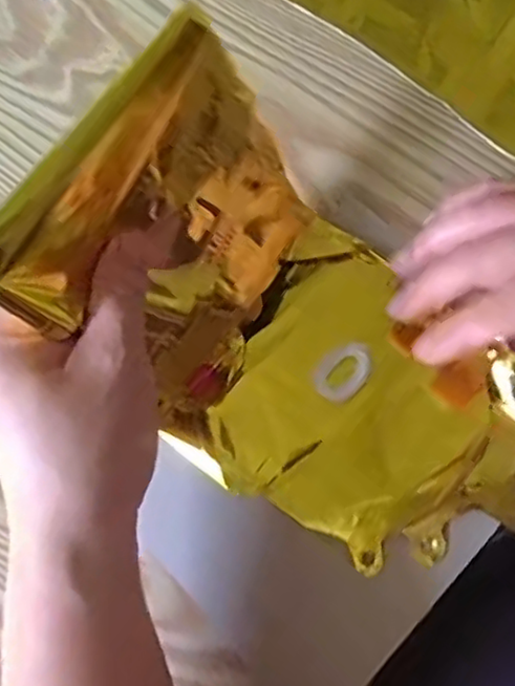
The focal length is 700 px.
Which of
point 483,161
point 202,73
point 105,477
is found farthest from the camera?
point 483,161

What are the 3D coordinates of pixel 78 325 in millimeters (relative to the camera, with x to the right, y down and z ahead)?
(-66, -8, 265)

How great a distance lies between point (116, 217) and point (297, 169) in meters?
0.132

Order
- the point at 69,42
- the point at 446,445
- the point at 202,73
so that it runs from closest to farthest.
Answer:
the point at 202,73, the point at 446,445, the point at 69,42

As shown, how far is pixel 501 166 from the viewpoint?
0.364 m

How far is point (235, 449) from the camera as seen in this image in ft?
1.095

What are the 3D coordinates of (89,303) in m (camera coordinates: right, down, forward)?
(-0.063, -0.016, 0.270)

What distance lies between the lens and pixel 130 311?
0.270 metres

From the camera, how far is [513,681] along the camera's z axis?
0.375 meters

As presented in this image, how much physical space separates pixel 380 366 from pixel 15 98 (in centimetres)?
26.2

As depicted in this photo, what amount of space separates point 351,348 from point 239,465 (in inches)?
2.98

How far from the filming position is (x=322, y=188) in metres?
0.370

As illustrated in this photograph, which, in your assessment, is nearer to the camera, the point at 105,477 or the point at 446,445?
the point at 105,477

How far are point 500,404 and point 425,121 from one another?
163 millimetres

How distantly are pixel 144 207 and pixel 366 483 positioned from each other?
0.158 meters

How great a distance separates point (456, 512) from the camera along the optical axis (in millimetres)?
315

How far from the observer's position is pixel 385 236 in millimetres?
360

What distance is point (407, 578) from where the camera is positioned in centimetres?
31.3

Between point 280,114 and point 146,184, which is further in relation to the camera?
point 280,114

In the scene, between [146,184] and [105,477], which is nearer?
[105,477]

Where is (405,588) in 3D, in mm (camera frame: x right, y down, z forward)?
(66, 106, 314)

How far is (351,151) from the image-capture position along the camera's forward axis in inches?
14.77

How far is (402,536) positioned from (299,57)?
0.268 meters
